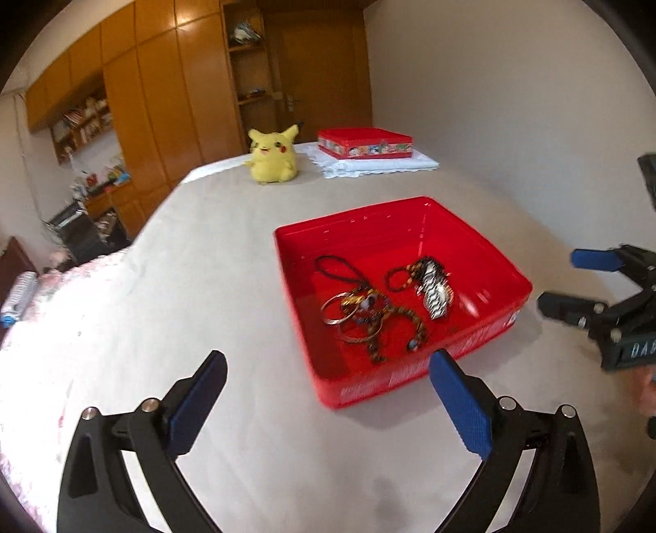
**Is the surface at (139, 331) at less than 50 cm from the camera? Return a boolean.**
true

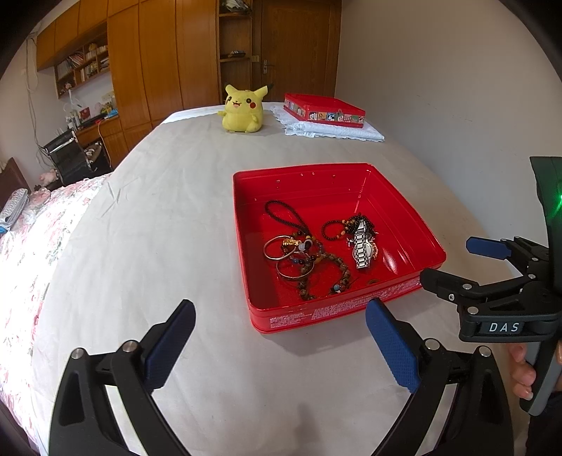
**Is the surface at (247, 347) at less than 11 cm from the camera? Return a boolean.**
false

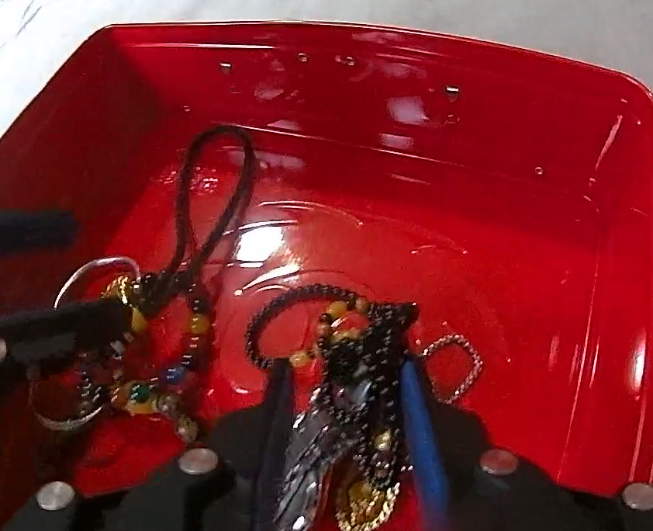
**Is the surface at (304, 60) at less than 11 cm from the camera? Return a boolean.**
false

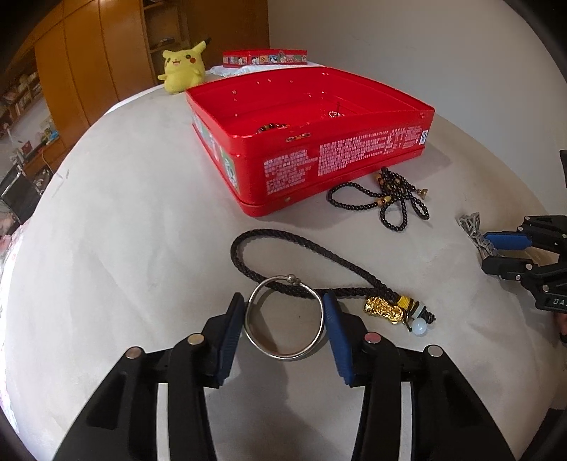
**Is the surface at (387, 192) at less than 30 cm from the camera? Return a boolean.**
true

